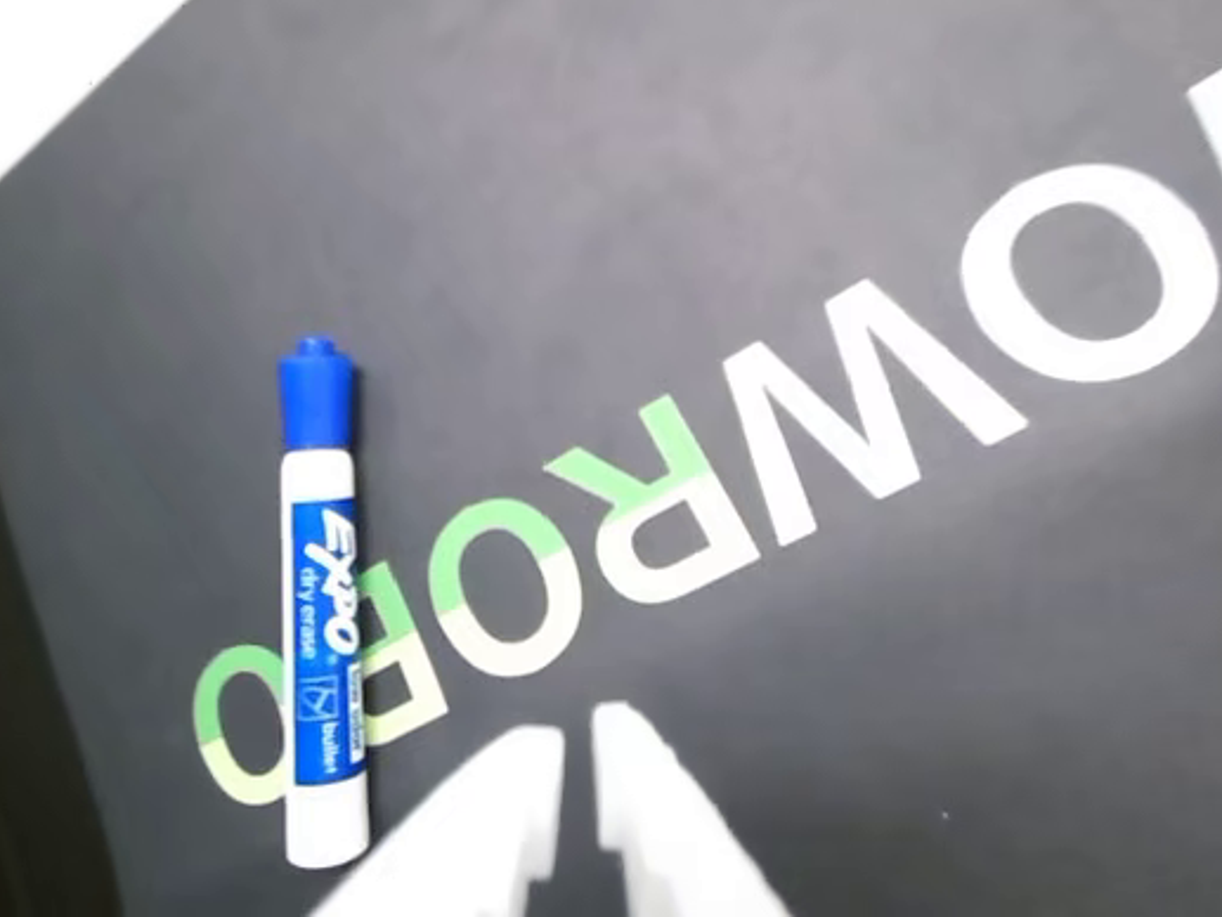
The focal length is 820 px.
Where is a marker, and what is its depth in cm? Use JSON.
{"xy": [322, 804], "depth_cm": 18.5}
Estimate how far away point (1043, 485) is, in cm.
15.0
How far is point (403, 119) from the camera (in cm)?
21.2
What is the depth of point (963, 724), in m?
0.152
